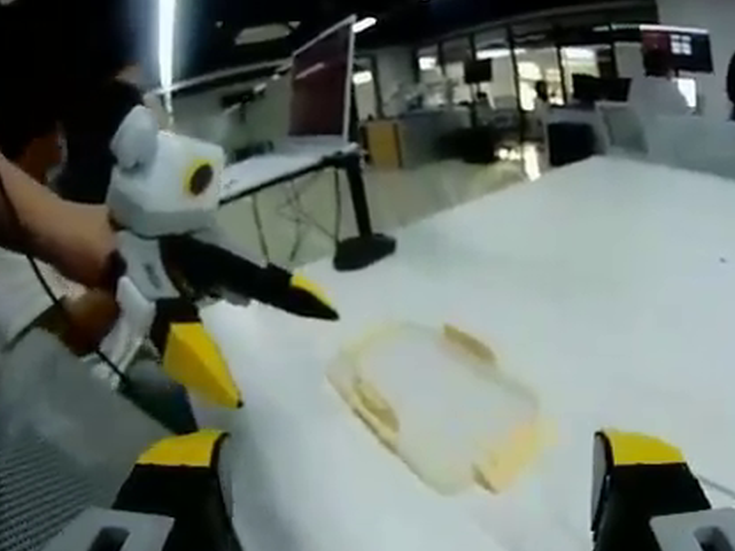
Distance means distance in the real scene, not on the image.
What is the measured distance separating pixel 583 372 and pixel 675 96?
238.3 cm

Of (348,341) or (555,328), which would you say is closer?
(555,328)

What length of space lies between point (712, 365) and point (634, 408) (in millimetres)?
99

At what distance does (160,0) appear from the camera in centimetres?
240.3

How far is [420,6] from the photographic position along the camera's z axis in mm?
4416

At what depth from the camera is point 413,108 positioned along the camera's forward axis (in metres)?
4.983

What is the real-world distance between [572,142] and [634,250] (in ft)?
12.214

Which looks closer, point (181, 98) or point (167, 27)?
point (167, 27)

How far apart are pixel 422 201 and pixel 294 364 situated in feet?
10.369

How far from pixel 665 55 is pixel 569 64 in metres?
2.426

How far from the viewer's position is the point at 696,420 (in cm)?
18.1

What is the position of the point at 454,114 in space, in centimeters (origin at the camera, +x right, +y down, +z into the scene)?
(113.0, -216.2, 459.6)

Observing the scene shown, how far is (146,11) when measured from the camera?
2.618m

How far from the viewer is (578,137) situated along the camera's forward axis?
3.304 metres

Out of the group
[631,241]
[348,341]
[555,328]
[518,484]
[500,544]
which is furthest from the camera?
[631,241]

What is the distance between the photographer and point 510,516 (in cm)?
17.9

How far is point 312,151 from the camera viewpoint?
69.1 centimetres

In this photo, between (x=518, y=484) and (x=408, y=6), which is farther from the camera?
(x=408, y=6)

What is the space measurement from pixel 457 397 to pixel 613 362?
140mm

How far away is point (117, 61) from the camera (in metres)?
3.321

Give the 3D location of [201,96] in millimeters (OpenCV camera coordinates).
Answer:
(-2538, -2582, 4713)

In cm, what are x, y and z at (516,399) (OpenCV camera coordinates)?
(11.3, 9.8, 26.3)

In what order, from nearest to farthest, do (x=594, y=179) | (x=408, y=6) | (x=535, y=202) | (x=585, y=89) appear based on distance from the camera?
(x=535, y=202) < (x=594, y=179) < (x=585, y=89) < (x=408, y=6)
